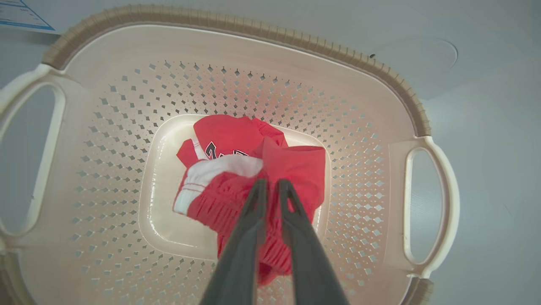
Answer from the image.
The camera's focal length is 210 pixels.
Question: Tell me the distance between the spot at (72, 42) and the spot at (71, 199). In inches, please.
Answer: 4.0

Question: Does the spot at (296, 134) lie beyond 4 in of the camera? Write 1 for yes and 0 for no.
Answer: 1

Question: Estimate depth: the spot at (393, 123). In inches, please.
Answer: 6.8

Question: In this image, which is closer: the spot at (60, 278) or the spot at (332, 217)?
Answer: spot at (60, 278)

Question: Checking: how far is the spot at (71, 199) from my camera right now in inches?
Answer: 5.5

